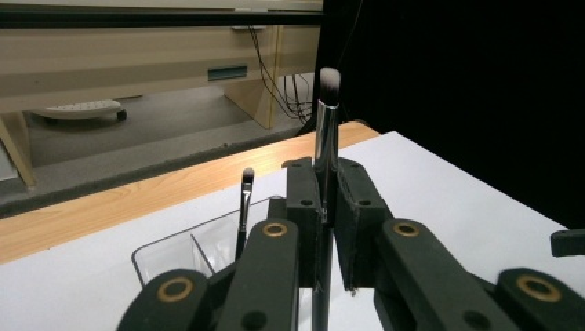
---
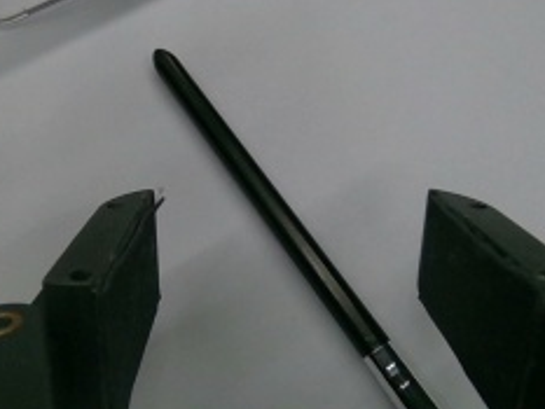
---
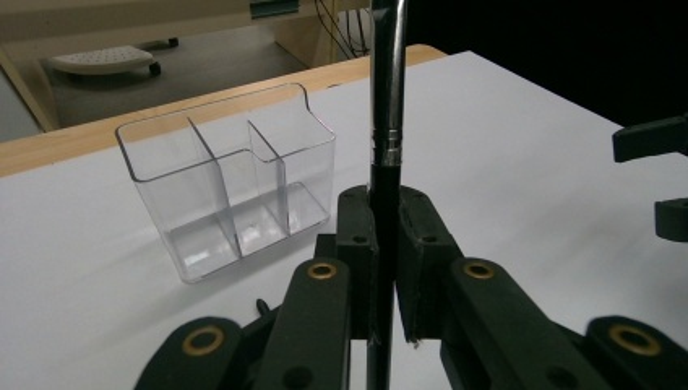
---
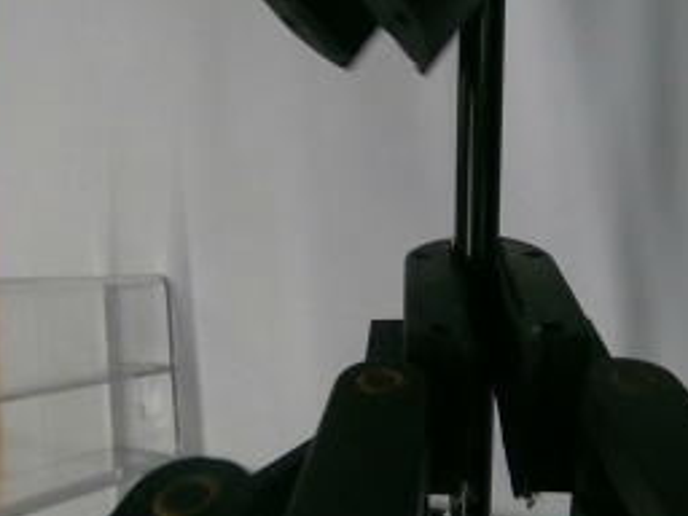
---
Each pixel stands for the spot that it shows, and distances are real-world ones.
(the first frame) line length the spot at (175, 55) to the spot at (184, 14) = 422 mm
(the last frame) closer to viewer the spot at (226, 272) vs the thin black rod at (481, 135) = the thin black rod at (481, 135)
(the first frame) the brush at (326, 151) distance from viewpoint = 96 mm
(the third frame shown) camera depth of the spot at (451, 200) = 334 mm
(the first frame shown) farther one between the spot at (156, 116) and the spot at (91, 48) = the spot at (156, 116)
